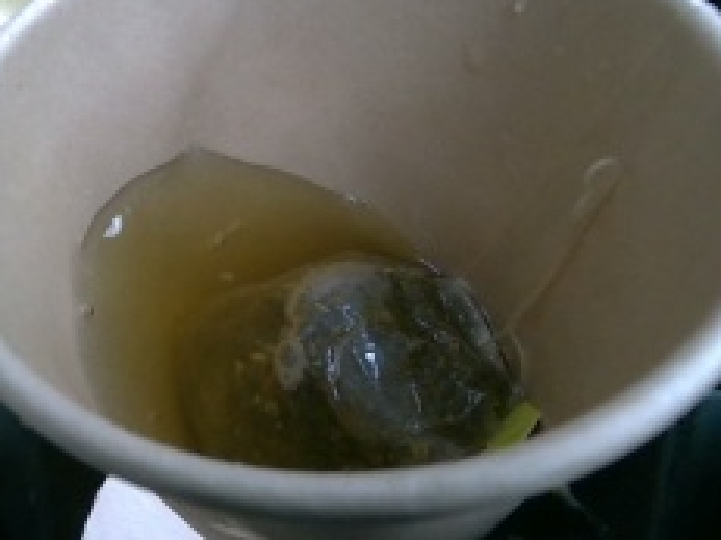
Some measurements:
how far away is the point at (x=26, y=166) from the camera in this shot
Round it. -> From the lens, the point at (x=26, y=166) is about 6 centimeters away.
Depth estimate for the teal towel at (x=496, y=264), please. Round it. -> The camera can't see the teal towel from here.
The point at (x=32, y=198) or the point at (x=254, y=145), farther from camera? -> Checking the point at (x=32, y=198) against the point at (x=254, y=145), the farther from the camera turns out to be the point at (x=254, y=145).
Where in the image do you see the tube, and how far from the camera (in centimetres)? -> I can't see the tube here.
